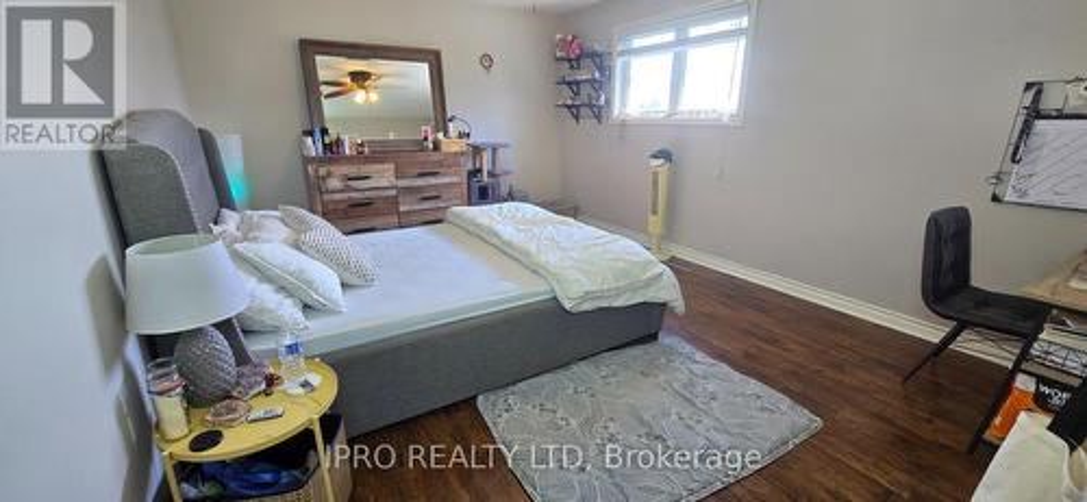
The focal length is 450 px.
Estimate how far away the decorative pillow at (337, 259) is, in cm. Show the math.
Endpoints: (305, 230), (373, 284)
Real size ≈ 38.1 cm
Size in the image = √((373 - 305)² + (284 - 230)²) = 87 px
Distance from the camera = focal length · real size / size in the image = 450 · 38.1 / 87 = 197.1 cm
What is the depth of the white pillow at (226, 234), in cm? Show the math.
Endpoints: (211, 226), (242, 240)
Real size ≈ 14.9 cm
Size in the image = √((242 - 211)² + (240 - 226)²) = 34 px
Distance from the camera = focal length · real size / size in the image = 450 · 14.9 / 34 = 197.2 cm
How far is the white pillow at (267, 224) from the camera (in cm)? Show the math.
Endpoints: (239, 227), (293, 231)
Real size ≈ 25.6 cm
Size in the image = √((293 - 239)² + (231 - 227)²) = 54 px
Distance from the camera = focal length · real size / size in the image = 450 · 25.6 / 54 = 213.3 cm
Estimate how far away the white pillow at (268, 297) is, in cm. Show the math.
Endpoints: (244, 260), (244, 331)
Real size ≈ 25.1 cm
Size in the image = 331 - 260 = 71 px
Distance from the camera = focal length · real size / size in the image = 450 · 25.1 / 71 = 159.1 cm
